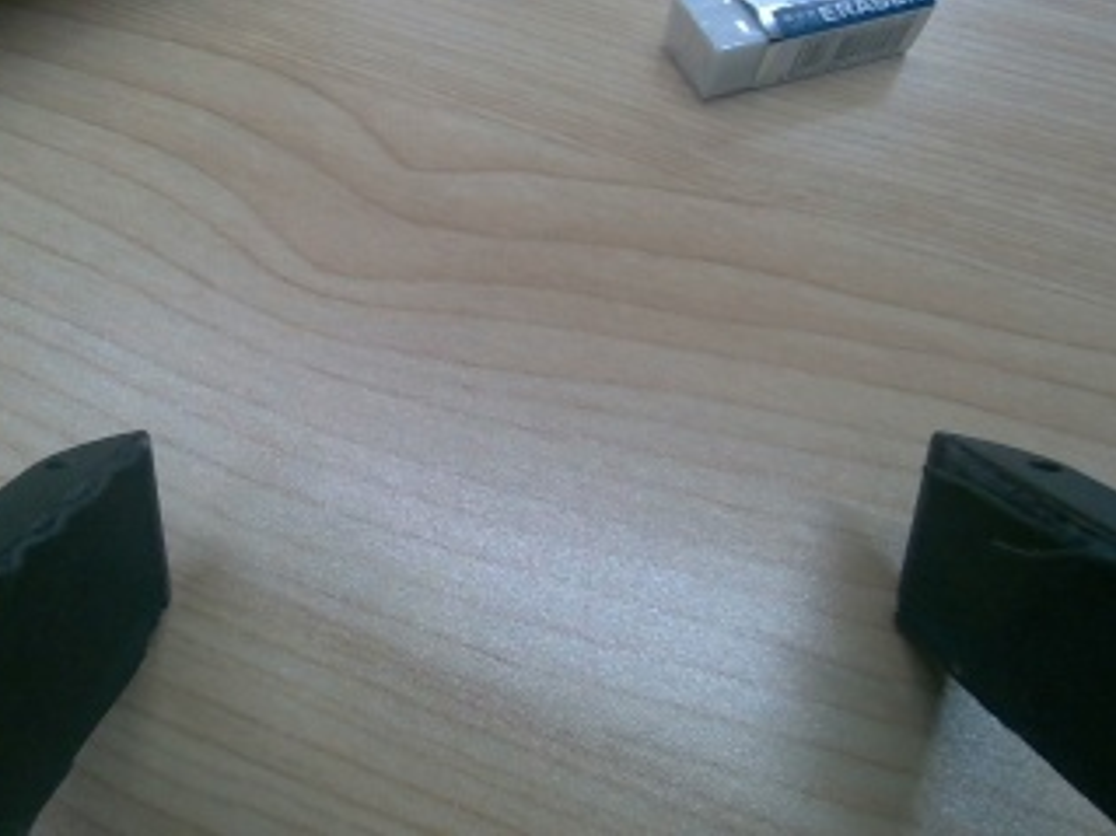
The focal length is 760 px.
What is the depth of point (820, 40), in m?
0.131
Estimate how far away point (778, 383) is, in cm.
11.0
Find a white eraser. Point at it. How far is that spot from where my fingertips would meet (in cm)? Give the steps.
Where the fingertips would meet: pixel (523, 459), depth ≈ 11.2 cm
White eraser: pixel (746, 40), depth ≈ 12.8 cm
Forward = object depth - fingertip depth = 12.8 - 11.2 = 1.6 cm
Right of the fingertips ≈ 3.9 cm
Down from the fingertips ≈ -7.0 cm
Straight-line distance = sqrt(forward^2 + right^2 + down^2) = sqrt(1.6^2 + 3.9^2 + (-7.0)^2) = 8.2 cm
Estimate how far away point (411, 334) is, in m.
0.114
